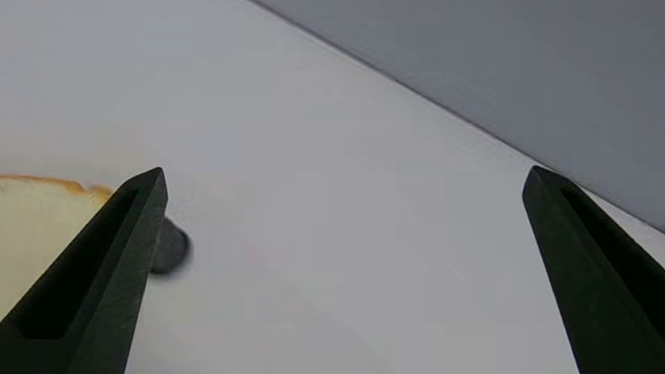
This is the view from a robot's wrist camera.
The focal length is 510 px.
How far from the camera would you say the spot at pixel (359, 372) is? Report lengths in centimetres. Answer in JSON.
=> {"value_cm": 24.9}
If you measured from the camera, how much farther would the spot at pixel (272, 39) be than the spot at pixel (0, 167)? Report lengths in centimetres. Answer in JSON.
=> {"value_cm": 10.1}
Where along the depth axis is the capsule located at (174, 247), counting from the camera? Report lengths in centimetres. Answer in JSON.
=> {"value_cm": 28.8}
How far does the capsule located at (174, 247) sit from the spot at pixel (359, 372)? Report lengths in centimetres. Answer in JSON.
=> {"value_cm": 12.5}
